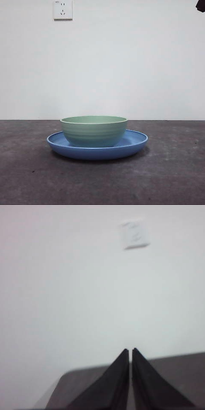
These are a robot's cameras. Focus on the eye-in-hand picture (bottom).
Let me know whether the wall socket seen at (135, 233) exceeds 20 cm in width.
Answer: no
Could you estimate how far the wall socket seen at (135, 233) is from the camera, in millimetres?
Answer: 721
